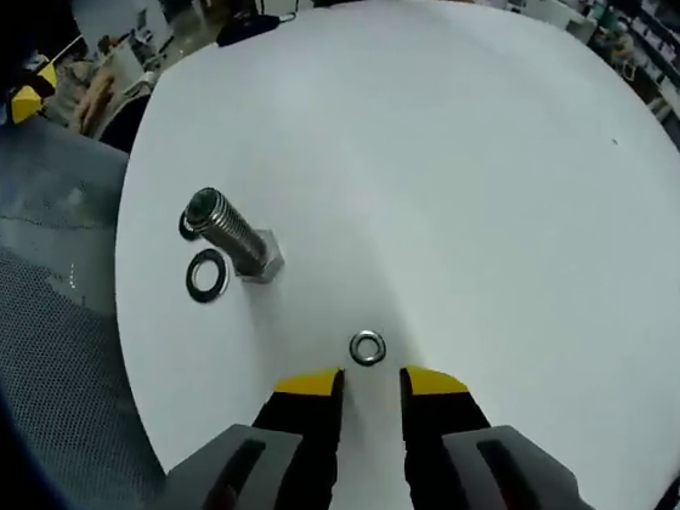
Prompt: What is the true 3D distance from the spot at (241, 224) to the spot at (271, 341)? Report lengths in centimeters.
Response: roughly 7 centimeters

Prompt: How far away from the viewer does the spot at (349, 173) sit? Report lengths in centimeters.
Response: roughly 17 centimeters

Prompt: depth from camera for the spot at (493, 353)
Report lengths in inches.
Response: roughly 5 inches

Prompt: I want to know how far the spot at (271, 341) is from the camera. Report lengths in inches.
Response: roughly 5 inches

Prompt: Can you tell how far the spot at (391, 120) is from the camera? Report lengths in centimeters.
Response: roughly 18 centimeters

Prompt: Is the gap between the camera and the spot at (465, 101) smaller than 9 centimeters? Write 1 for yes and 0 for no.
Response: 0

